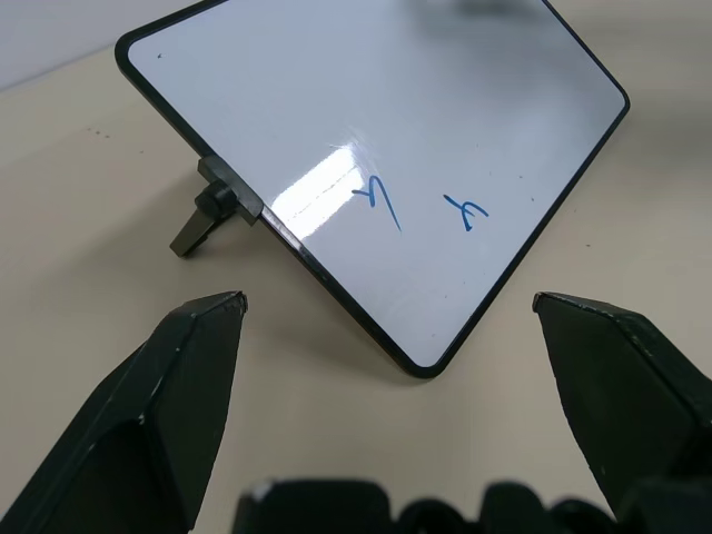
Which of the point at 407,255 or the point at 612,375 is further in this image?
the point at 407,255

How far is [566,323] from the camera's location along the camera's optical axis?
3.61 inches

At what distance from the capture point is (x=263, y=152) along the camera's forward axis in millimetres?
197

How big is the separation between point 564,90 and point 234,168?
233mm

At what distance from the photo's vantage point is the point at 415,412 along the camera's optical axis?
0.191 meters

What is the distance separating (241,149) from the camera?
0.635ft

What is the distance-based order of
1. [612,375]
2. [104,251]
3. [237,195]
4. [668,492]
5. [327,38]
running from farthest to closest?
[104,251]
[327,38]
[237,195]
[612,375]
[668,492]

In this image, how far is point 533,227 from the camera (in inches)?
9.66

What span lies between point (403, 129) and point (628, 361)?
0.603ft

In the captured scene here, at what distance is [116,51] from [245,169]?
0.239ft

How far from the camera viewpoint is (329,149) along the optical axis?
0.690 feet

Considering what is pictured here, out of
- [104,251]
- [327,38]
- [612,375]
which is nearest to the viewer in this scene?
[612,375]

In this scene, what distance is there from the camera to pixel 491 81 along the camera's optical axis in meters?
0.269

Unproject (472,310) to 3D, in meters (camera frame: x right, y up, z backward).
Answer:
(0.056, -0.021, -0.214)

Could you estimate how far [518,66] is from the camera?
284mm

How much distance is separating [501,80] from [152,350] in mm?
272

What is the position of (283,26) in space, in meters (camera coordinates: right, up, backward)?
(-0.037, 0.122, -0.219)

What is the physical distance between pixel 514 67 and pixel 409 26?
0.077m

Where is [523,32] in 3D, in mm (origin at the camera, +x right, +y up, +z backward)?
(114, 161, -296)

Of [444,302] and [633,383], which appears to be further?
[444,302]

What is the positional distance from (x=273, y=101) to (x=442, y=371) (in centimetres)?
14.8

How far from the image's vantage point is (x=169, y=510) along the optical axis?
2.61 inches

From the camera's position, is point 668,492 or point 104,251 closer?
point 668,492
